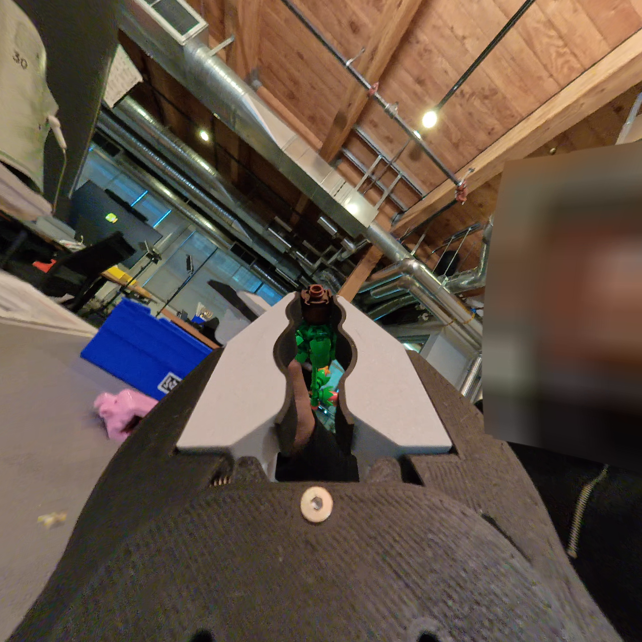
The point at (238, 50) and the point at (87, 366): which of them is farther from the lens?
(A) the point at (87, 366)
(B) the point at (238, 50)
-> (B) the point at (238, 50)
Is the point at (81, 299) further away from the camera than the point at (342, 214)?
(A) No
(B) Yes
-> (B) Yes
Determine whether the point at (385, 155) is positioned at a distance of less than 4.2 m from the camera.
(A) Yes
(B) No
-> (A) Yes
The point at (615, 101) is how far from the camera?
(A) 1.78 m
(B) 5.87 m
(C) 3.23 m
-> (A) 1.78 m
Please compute the straight-line distance between the point at (82, 57) and the point at (342, 214).
(A) 15.74 m
(B) 8.87 m
(C) 5.00 m
(D) 2.82 m
-> (D) 2.82 m
Not the pixel distance, the real one: how far is the point at (87, 366) from the point at (615, 101)?
(A) 2.13 m
(B) 3.06 m
(C) 1.49 m
(D) 1.03 m
-> (B) 3.06 m
What distance is the point at (82, 57) from the camera at?
(A) 0.30 m
(B) 0.43 m
-> (A) 0.30 m
